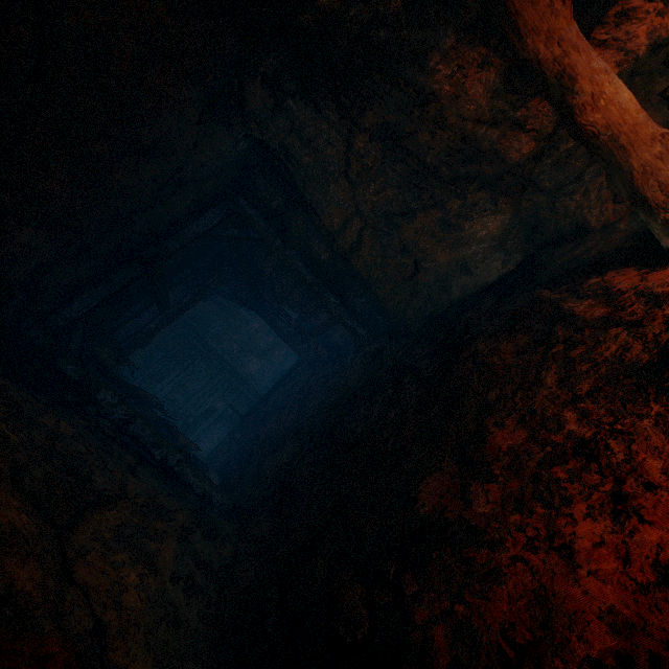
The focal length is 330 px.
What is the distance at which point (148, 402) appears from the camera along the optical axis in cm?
802

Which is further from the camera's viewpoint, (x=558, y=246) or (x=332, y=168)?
(x=332, y=168)

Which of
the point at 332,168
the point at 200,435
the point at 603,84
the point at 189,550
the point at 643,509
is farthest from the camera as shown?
the point at 200,435

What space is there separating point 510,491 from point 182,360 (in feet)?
43.8

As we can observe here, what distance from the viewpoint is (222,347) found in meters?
14.7

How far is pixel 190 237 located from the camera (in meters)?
6.59

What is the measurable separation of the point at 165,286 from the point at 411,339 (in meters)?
5.41

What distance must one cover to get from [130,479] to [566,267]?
5685 millimetres

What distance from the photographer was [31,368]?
5.22 meters

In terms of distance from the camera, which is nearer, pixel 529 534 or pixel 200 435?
pixel 529 534

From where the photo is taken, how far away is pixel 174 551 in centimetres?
349

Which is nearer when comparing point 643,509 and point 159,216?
point 643,509

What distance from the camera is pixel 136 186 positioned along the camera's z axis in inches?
189

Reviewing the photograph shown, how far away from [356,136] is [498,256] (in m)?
2.61

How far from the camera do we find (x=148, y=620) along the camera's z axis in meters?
2.71

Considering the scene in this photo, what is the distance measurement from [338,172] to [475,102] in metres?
2.30

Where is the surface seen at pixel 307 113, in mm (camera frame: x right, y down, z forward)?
(-383, -3176, 4805)

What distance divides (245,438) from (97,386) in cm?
584

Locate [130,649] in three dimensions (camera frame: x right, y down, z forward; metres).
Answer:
(-1.45, 2.24, 2.37)

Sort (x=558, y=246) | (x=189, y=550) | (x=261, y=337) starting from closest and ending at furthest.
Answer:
(x=189, y=550)
(x=558, y=246)
(x=261, y=337)

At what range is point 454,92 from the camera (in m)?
3.39

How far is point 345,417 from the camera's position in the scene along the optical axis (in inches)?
199

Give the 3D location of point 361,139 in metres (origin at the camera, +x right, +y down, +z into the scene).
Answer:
(0.37, -2.70, 4.64)
